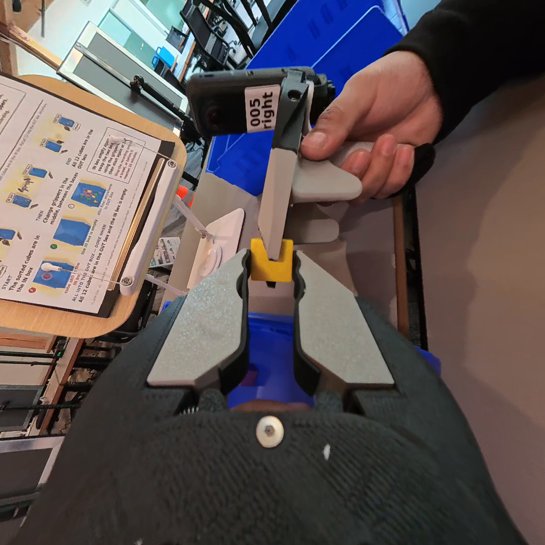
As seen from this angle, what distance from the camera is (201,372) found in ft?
0.214

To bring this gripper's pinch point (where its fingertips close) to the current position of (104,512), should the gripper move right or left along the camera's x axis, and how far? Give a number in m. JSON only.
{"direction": "left", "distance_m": 0.029}

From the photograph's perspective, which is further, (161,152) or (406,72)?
(161,152)

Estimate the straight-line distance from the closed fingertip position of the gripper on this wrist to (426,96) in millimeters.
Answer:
164

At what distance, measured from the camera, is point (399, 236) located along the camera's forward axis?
22.0 centimetres

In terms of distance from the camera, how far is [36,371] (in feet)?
9.728

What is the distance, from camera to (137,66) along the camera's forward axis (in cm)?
74.0

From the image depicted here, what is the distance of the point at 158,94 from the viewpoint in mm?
724

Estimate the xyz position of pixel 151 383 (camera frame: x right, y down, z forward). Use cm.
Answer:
(-3.3, 3.1, 6.3)

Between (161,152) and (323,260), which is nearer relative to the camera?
(323,260)

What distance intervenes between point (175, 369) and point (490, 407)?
0.621ft

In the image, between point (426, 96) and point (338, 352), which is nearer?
point (338, 352)

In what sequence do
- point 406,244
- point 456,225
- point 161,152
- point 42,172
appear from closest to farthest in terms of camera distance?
point 456,225, point 406,244, point 42,172, point 161,152

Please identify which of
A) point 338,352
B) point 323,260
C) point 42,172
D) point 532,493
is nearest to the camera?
point 338,352

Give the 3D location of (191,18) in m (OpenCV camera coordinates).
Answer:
(-0.977, -3.048, 2.748)

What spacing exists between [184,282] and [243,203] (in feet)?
0.774

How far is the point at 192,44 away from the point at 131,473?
4200 mm

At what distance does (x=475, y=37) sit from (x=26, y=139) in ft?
1.580

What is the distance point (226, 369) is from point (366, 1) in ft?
1.679

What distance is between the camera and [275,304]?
0.308 meters

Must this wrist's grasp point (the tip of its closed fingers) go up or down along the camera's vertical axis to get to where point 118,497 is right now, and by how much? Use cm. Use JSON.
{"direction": "down", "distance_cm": 5.5}

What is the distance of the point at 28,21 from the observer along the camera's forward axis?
4.282 m

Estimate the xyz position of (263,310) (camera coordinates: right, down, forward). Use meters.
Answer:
(-0.013, 0.053, 0.321)

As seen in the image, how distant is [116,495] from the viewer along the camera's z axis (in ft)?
0.135

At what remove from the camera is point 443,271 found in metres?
0.184

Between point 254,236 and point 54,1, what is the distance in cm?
805.3

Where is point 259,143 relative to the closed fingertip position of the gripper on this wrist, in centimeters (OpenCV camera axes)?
(-1.8, -16.9, 17.5)
